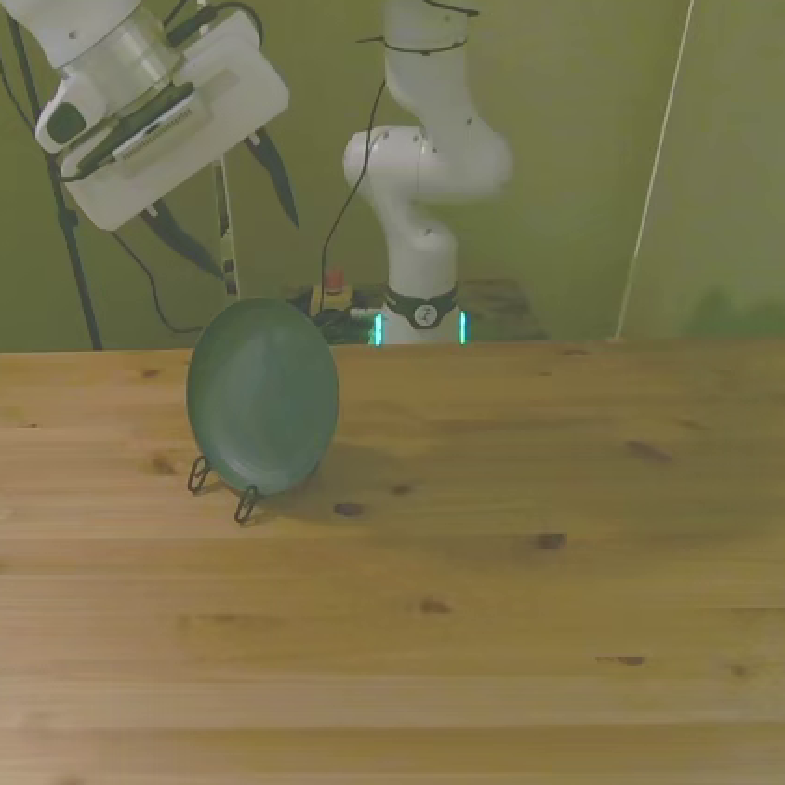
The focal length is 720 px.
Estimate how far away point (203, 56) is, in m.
0.558
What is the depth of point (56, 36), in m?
0.515
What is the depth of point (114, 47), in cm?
52.0
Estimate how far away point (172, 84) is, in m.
0.565
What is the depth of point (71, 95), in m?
0.541
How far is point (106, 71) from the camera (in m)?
0.528
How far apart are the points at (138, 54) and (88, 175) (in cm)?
11.1
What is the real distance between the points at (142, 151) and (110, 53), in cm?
8.5
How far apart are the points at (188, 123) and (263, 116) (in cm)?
6.1
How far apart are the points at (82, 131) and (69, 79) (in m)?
0.038
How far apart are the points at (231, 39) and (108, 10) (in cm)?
9.3
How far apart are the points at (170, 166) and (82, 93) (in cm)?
8.9
